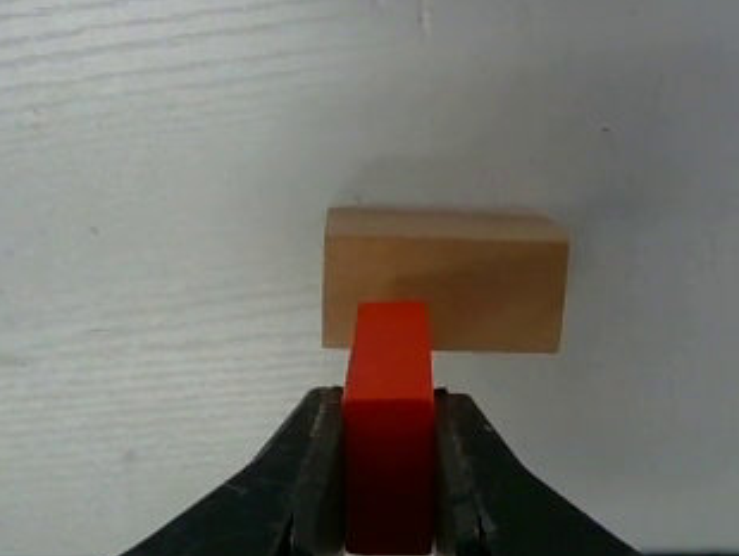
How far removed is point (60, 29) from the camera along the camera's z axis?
197 millimetres

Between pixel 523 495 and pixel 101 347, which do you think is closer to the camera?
pixel 523 495

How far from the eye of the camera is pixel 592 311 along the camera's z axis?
0.716ft

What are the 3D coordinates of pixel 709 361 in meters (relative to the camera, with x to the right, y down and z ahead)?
(0.081, 0.020, 0.223)

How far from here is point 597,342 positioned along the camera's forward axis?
221mm

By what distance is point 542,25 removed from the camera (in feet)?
0.652

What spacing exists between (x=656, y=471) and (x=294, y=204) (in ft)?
0.364

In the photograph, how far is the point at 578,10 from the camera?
0.198 m

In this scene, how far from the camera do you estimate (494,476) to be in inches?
4.03

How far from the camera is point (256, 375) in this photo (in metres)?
0.221

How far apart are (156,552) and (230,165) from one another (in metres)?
0.133

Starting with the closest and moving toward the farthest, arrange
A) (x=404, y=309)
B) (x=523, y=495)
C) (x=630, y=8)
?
(x=523, y=495), (x=404, y=309), (x=630, y=8)

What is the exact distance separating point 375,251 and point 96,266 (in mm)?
68

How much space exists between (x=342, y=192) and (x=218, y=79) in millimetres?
36

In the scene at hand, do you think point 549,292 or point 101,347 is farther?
point 101,347

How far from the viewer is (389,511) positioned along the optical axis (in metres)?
0.132

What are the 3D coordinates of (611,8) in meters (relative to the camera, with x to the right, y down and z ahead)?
(0.051, -0.057, 0.198)

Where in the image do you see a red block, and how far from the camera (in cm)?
(392,351), 15.0 cm
